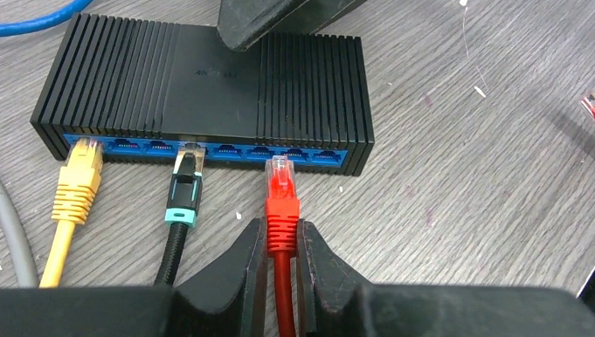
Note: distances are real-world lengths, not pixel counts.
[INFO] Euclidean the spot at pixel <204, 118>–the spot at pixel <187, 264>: 6.1 centimetres
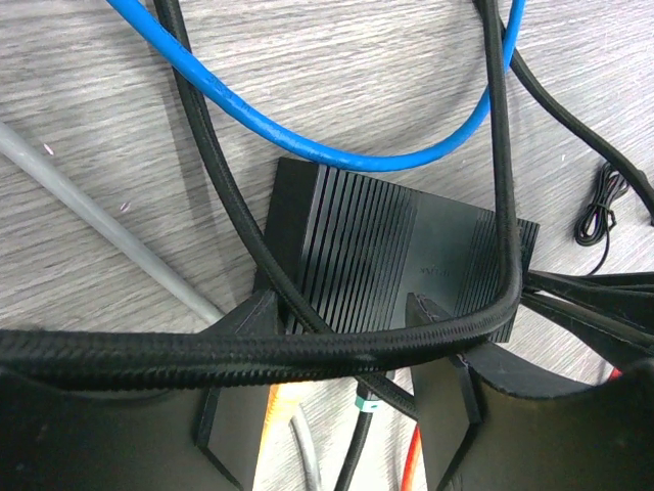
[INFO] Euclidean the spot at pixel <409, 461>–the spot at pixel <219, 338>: 20.9 centimetres
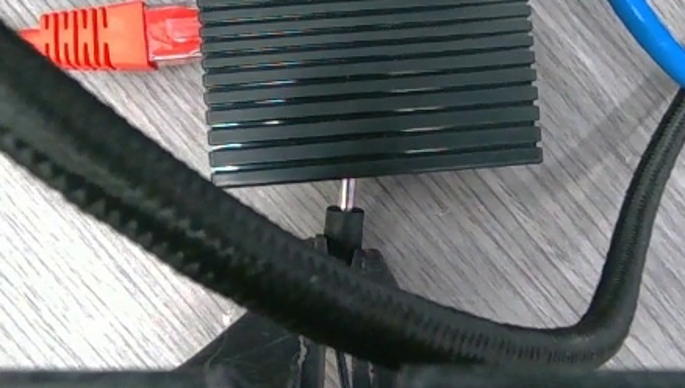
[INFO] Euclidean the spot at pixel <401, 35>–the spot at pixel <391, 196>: 4.3 centimetres
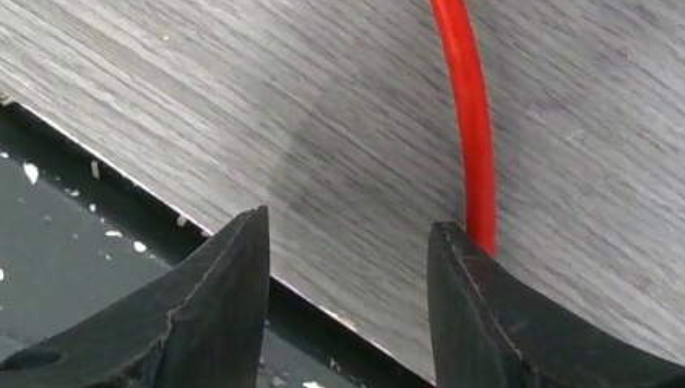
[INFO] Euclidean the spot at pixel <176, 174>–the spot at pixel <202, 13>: 3.7 centimetres
